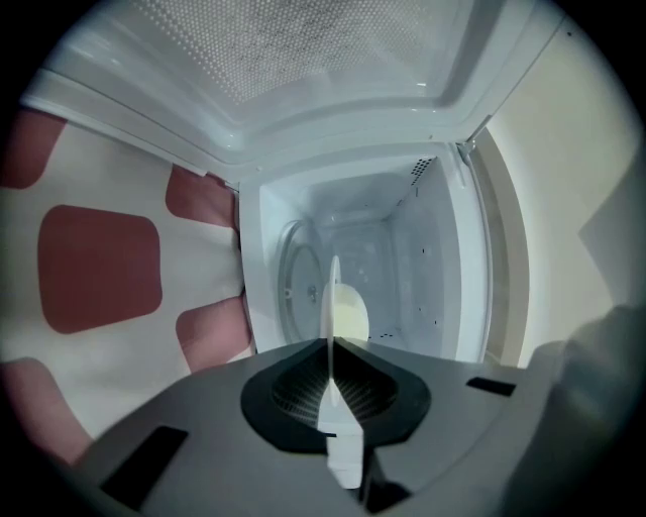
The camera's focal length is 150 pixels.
Prompt: Compare the depth of pixel (263, 343) and pixel (195, 234); which is closer to the camera? Answer in a sentence.
Response: That's pixel (195, 234).

Prompt: Estimate how far from the lens pixel (449, 281) is. Tell me briefly.
Response: 12.6 centimeters from the camera.

Prompt: Roughly how far is pixel (263, 343) from pixel (449, 281) in the actual scene? Answer in a sentence.
Response: They're about 19.9 centimeters apart.

